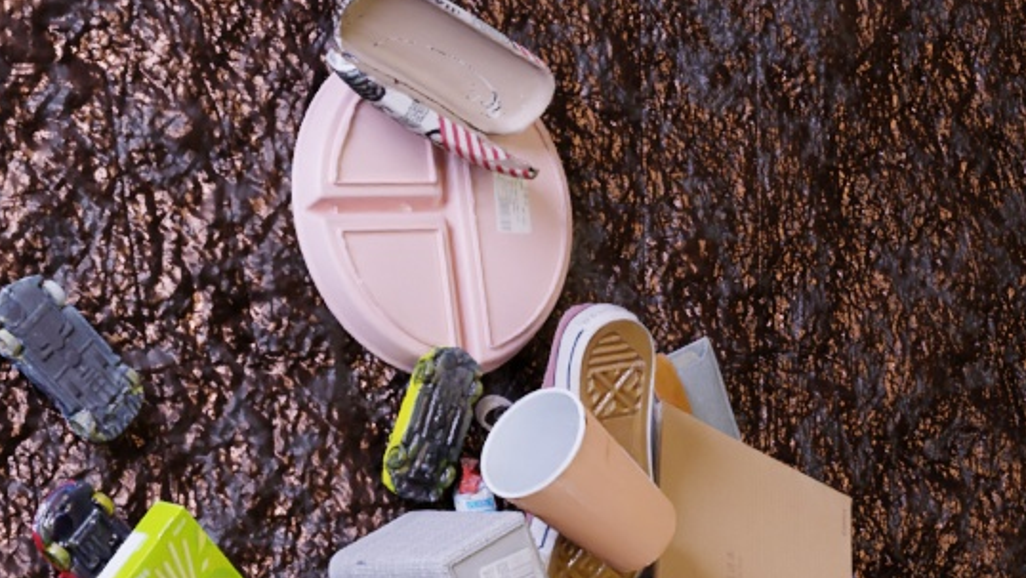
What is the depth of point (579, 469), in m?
1.076
